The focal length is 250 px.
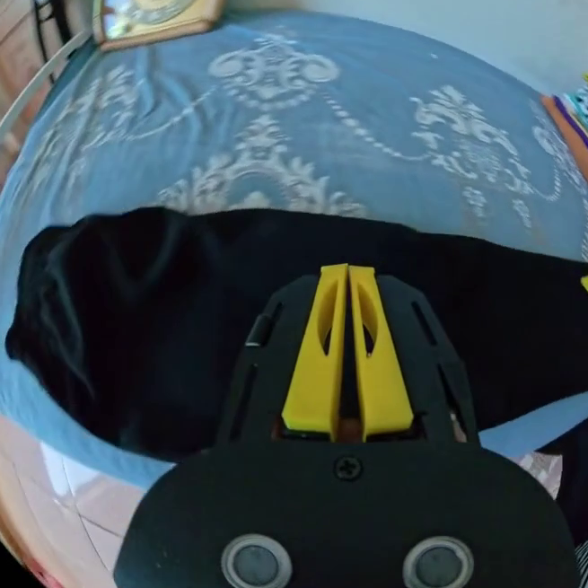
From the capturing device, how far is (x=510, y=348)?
0.257 m

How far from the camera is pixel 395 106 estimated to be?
36.4cm

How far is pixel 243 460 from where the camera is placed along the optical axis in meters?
0.054

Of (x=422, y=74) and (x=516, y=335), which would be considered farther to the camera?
(x=422, y=74)

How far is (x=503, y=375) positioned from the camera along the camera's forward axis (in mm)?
249

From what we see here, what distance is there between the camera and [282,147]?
337mm

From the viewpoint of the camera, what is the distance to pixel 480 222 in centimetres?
31.9

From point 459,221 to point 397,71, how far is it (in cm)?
38.9

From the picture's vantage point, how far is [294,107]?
35.6 centimetres

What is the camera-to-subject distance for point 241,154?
33.3cm

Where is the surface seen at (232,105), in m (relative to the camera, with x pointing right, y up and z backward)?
(-0.118, 0.310, -0.355)

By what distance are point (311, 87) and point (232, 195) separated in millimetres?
266

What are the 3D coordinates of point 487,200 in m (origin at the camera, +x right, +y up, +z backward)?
(0.326, 0.161, -0.329)

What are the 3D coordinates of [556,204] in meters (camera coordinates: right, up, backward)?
(0.575, 0.200, -0.336)

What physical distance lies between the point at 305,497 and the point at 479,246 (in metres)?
0.374

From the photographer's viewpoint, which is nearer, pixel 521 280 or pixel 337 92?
pixel 521 280

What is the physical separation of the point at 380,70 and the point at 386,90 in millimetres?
77

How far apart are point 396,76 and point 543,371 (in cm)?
63.1

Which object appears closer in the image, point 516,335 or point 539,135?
point 516,335

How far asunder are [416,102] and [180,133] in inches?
17.30

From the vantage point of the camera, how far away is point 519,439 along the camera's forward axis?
24.7cm
